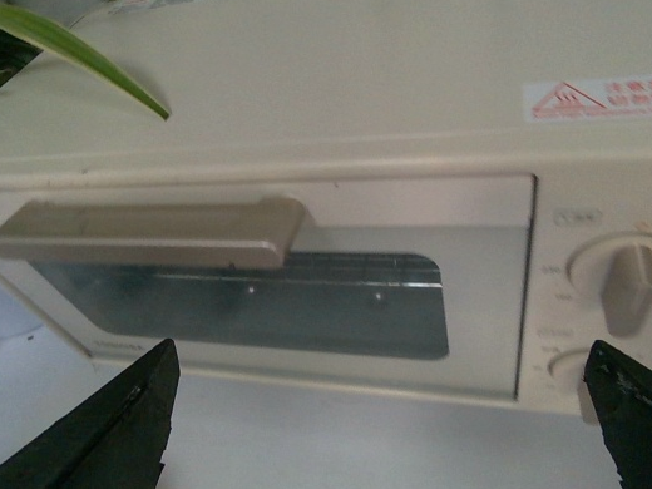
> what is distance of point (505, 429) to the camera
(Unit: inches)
approx. 11.7 inches
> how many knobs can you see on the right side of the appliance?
there are two knobs, one above the other.
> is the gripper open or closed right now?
the gripper is open, with its two dark fingers spread wide apart.
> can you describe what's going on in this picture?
a gripper with dark fingers is facing a cream-colored toaster oven that looks tilted in the view. the oven has a long handle across its door, a dark window and controls on the right, and its door looks shut. a green leaf pokes in at the top left, and there's a warning label on top of the oven.
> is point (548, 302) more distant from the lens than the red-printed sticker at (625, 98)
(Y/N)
Y
